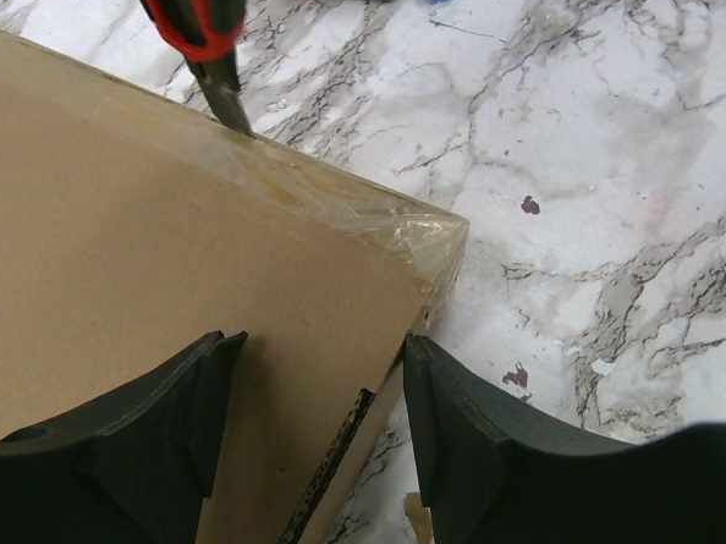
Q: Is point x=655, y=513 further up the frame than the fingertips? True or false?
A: false
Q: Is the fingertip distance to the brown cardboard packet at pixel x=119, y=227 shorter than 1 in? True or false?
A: false
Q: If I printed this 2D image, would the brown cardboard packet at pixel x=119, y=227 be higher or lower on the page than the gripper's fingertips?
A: higher
